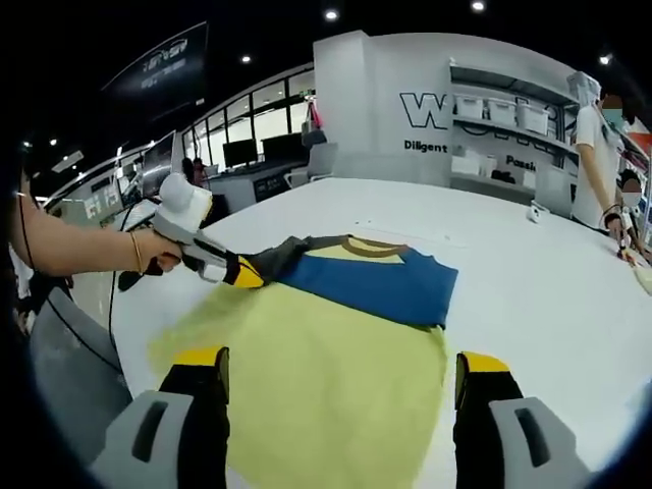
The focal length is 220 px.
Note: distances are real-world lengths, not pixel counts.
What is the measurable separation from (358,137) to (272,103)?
2250 mm

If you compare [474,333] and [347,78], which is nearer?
[474,333]

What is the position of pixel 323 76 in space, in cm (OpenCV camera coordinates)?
(-18.3, -227.1, 203.8)

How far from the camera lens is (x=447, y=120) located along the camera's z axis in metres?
1.896

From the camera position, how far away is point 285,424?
148 millimetres

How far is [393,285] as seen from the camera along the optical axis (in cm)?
31.4

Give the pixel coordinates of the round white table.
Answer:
(531, 296)

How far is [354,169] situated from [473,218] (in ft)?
2.674

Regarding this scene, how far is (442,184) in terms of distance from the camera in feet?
7.497

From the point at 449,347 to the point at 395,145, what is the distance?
263.5 centimetres

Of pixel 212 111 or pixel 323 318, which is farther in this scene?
pixel 212 111

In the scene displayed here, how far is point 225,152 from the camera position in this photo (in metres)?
2.305

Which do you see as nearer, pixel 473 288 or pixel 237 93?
pixel 473 288

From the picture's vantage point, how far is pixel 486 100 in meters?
1.219

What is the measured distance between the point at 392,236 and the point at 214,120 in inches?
226.06

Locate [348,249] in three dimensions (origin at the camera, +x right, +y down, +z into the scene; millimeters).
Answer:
(22, -11, 420)

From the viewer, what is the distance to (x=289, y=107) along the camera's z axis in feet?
10.158

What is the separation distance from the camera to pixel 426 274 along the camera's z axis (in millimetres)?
328
